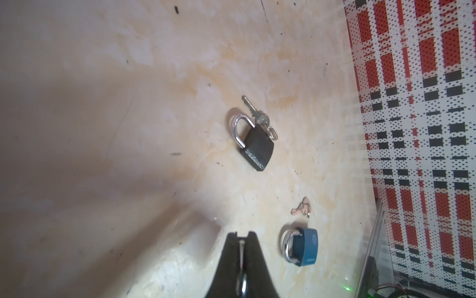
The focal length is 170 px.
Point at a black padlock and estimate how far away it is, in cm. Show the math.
Location: (256, 147)
Edge pixels: (232, 118), (268, 161)
Span in the image = √((268 - 232)² + (161 - 118)²) = 56 px
True span ≈ 5.0 cm
Distance = focal length × true span / span in the image = 170 × 5.0 / 56 = 15.2 cm
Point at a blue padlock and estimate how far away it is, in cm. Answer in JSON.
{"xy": [303, 236], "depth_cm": 19.0}
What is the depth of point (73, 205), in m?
0.08
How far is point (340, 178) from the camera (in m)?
0.31
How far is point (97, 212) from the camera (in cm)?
8.4
